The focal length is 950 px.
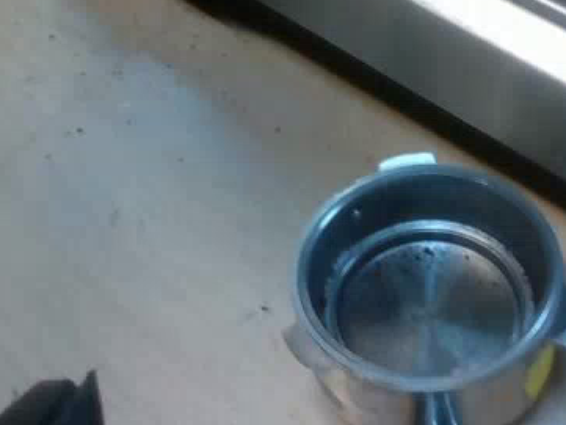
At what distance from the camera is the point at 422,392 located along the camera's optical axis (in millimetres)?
195

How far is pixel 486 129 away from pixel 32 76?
14.4 centimetres

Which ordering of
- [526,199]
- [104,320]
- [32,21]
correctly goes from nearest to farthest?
[526,199] → [104,320] → [32,21]

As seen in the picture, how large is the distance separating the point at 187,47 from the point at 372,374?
14.5 centimetres

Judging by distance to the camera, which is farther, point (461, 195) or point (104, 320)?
point (104, 320)

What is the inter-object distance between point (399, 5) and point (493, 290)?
0.246 ft

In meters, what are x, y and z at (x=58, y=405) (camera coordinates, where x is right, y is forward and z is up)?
(-0.024, 0.103, -0.020)

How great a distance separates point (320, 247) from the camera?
0.720 ft

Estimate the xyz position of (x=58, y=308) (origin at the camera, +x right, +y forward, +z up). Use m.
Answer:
(-0.059, 0.255, -0.025)

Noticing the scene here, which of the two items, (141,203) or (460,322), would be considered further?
(141,203)

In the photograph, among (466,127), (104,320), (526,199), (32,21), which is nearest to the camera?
(526,199)

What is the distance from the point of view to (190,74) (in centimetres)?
29.6

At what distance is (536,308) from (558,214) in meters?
0.06

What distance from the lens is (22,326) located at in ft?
0.83

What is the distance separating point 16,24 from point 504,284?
0.18 meters

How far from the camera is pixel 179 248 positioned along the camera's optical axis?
0.860 feet

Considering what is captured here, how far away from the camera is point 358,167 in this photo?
27.2cm

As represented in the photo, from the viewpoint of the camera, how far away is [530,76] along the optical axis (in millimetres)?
224

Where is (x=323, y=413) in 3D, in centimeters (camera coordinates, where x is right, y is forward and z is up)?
(1.0, 23.2, -4.9)

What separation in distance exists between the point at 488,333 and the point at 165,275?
0.09 m

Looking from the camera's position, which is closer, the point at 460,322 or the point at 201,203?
the point at 460,322

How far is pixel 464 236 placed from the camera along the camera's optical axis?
0.23m

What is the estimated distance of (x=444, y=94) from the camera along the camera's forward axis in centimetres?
24.7
